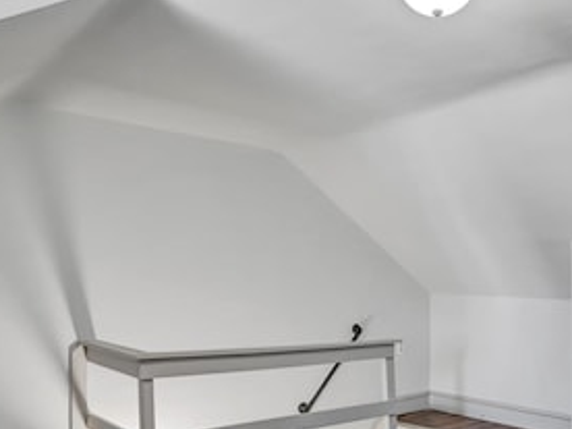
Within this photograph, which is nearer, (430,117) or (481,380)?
(430,117)

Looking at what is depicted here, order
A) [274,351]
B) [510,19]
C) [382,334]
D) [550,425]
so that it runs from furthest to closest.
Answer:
[382,334] > [550,425] > [274,351] > [510,19]

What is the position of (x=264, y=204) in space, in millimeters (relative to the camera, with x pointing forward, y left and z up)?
(4542, 119, 50)

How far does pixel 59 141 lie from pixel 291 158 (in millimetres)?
1544

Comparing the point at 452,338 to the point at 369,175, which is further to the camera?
the point at 452,338

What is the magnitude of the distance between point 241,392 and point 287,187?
151 cm

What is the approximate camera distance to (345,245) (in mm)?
4913

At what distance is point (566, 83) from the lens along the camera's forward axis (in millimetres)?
2809

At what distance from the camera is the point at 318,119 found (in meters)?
3.84

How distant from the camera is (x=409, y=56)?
284 centimetres

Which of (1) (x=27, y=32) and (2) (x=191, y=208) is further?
(2) (x=191, y=208)

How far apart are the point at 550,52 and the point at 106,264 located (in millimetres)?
2697

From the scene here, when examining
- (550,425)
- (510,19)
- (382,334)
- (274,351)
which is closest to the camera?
(510,19)

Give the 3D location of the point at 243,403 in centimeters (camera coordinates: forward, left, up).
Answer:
(431, 28, -133)

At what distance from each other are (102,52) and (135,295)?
150 cm

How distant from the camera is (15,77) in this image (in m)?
3.21

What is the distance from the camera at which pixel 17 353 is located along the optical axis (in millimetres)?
3550

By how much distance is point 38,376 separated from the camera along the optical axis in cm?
359

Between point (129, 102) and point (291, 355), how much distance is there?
1.65 m

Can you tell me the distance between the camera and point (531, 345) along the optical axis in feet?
14.4

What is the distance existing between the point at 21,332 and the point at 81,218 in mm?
705

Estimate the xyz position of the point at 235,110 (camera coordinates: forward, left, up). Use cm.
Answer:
(383, 26, 58)

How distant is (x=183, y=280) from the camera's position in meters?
4.14
